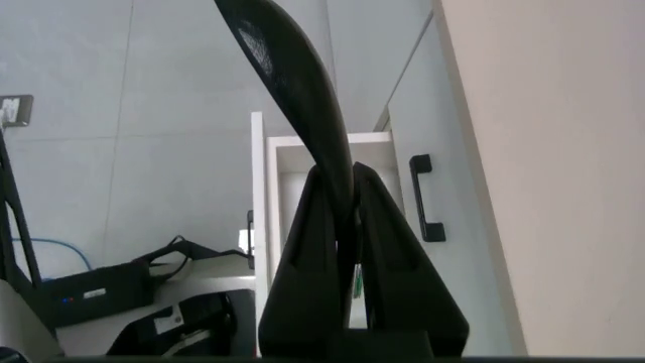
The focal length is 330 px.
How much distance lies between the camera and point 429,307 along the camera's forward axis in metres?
0.07

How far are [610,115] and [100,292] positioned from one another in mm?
838

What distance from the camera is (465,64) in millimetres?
279

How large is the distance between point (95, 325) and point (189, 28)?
98.0 centimetres

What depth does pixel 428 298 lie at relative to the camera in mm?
72

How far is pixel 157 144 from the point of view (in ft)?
3.45

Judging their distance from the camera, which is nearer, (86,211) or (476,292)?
(476,292)

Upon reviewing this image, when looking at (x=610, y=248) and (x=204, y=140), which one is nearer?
(x=610, y=248)

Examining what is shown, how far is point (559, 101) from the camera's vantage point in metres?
0.27

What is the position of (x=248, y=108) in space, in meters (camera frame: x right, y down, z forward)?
(-0.232, -0.248, 1.077)

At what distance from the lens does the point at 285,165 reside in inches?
24.98

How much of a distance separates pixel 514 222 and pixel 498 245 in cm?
2.1

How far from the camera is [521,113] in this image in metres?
0.27

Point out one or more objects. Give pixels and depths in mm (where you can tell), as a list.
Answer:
- spoon bowl (292, 82)
- drawer (264, 182): 507 mm

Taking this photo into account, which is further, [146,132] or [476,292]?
[146,132]

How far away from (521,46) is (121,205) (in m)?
1.08

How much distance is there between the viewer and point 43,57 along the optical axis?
3.781 ft

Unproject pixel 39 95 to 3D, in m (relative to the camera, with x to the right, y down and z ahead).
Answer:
(-0.957, -0.306, 1.114)
